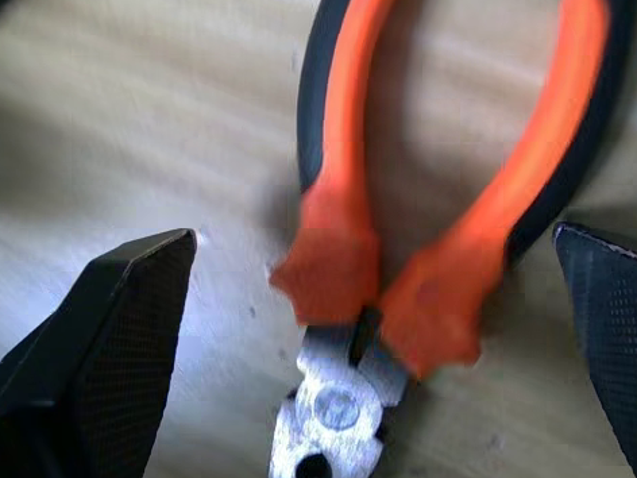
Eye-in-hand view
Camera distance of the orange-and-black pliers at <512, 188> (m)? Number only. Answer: 0.096
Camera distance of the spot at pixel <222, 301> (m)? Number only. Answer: 0.123
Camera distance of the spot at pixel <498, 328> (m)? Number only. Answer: 0.108
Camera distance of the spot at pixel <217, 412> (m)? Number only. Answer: 0.123
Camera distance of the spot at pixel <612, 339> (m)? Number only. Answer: 0.082
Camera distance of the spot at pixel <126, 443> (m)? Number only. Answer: 0.072
